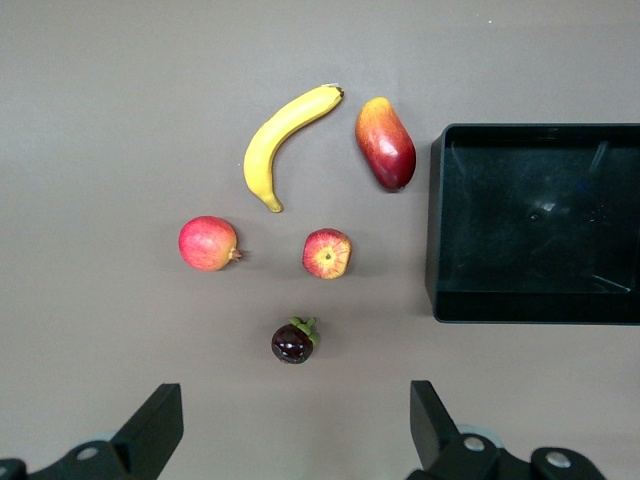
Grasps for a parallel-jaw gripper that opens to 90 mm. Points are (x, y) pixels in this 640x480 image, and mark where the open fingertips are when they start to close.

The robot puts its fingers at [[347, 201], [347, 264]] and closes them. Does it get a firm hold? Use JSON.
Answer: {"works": false, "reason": "finger_hits_object"}

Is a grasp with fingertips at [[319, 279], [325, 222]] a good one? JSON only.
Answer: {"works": true}

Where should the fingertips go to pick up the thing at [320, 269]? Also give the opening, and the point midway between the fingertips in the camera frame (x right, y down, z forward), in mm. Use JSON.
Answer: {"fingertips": [[297, 246], [355, 256]], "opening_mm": 81, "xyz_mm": [5, 10, 540]}

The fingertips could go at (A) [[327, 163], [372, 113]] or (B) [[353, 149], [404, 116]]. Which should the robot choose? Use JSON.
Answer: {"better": "B", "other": "finger_hits_object"}

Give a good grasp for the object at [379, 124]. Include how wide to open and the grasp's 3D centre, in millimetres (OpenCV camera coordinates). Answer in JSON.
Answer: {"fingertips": [[362, 171], [408, 120]], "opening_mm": 89, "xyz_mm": [83, -131, 518]}

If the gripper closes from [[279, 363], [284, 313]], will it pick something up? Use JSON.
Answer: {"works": true}

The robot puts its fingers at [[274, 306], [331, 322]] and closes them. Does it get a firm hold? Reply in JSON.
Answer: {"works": false, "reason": "misses"}

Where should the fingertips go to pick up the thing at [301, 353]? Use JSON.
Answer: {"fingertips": [[267, 331], [322, 346]]}

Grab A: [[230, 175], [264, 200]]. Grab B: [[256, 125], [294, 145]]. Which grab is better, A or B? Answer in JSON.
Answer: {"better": "B", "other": "finger_hits_object"}

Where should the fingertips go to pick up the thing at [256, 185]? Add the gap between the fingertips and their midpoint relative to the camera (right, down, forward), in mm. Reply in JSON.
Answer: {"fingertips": [[256, 123], [294, 145]], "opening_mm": 60, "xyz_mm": [-66, -152, 537]}

